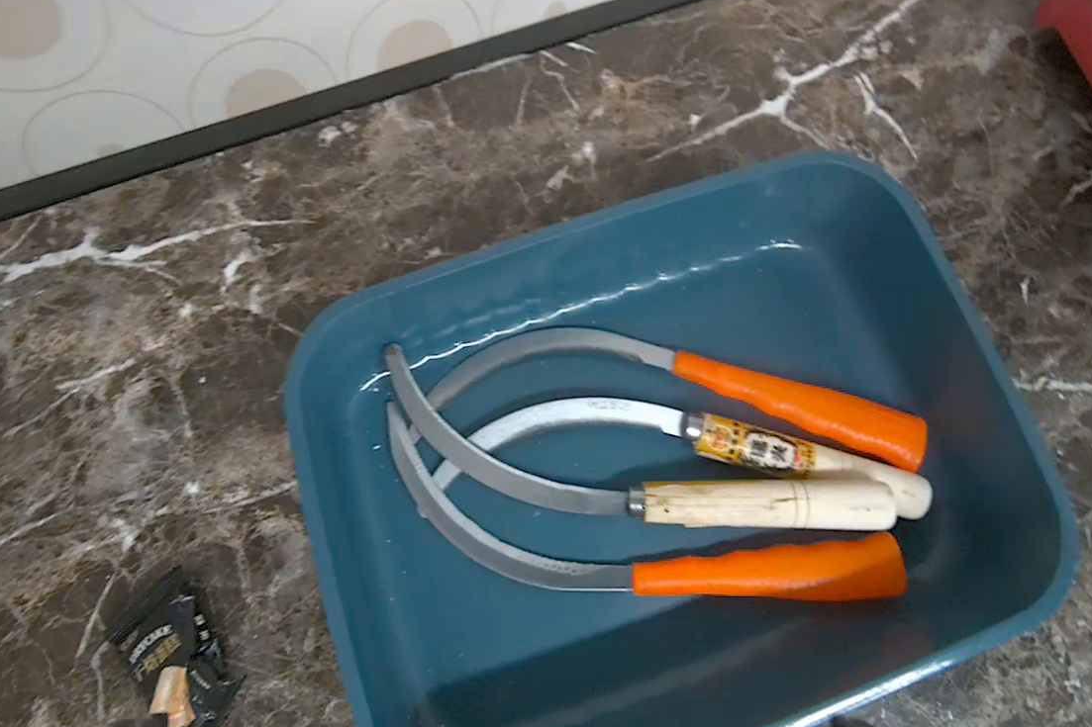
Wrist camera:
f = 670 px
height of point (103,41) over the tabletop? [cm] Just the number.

5.9

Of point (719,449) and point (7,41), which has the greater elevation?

point (7,41)

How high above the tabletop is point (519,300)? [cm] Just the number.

1.8

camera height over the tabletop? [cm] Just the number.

39.0

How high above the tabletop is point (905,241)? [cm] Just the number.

6.2

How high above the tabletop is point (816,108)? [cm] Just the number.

0.0

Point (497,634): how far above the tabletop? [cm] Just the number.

0.0

